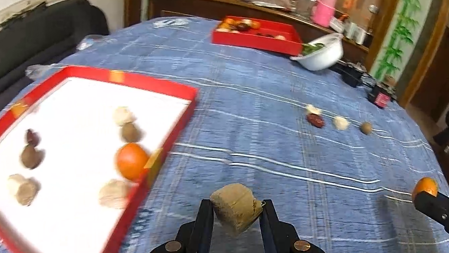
> If the picture were rotated 90 degrees to the right, would the tan chunk sit below or above the orange fruit @ (x=131, y=161)? Format: JSON
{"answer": "below"}
> If the robot grabbed at the view's centre and missed the orange fruit @ (x=131, y=161), on which side of the orange fruit @ (x=131, y=161) did that attempt land, left or right? Format: JSON
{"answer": "right"}
> After rotating the image 180 degrees, would the tan chunk be shown higher than the orange fruit @ (x=131, y=161)? Format: JSON
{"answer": "yes"}
> With only the camera's flash lighting them and equally reflective surfaces, which should I tell someone will look dimmer, the tan chunk or the orange fruit @ (x=131, y=161)? Format: JSON
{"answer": "the orange fruit"}
